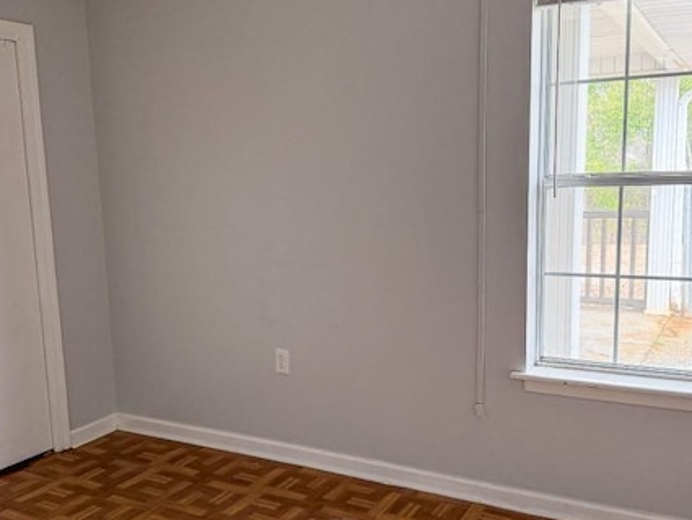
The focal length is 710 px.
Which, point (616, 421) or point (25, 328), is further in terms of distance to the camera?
point (25, 328)

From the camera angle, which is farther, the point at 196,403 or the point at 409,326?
the point at 196,403

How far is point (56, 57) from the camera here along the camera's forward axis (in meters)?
3.52

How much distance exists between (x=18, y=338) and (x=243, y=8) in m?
1.86

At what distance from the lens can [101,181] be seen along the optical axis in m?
3.75

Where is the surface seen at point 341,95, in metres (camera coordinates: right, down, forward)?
(-0.02, -0.69, 3.03)

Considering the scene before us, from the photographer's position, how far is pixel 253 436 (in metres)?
3.47

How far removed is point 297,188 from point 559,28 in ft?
4.13

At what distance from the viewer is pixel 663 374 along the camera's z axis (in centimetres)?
261

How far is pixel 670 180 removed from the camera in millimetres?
2527

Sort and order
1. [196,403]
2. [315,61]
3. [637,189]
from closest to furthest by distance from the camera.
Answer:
[637,189] → [315,61] → [196,403]

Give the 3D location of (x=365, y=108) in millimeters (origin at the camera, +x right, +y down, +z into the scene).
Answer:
(82, -628, 2982)

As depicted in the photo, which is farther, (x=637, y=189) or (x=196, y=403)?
(x=196, y=403)

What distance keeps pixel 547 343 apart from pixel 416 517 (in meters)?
0.88

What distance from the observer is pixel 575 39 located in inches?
105

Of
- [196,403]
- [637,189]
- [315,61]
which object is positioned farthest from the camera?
[196,403]

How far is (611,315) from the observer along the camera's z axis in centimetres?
271

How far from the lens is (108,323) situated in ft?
12.6

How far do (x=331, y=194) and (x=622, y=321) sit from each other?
1.30m

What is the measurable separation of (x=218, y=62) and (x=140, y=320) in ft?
4.56

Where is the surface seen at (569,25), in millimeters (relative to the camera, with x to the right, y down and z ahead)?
(828, -868, 2666)

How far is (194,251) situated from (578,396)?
75.8 inches

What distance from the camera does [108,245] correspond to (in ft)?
12.4
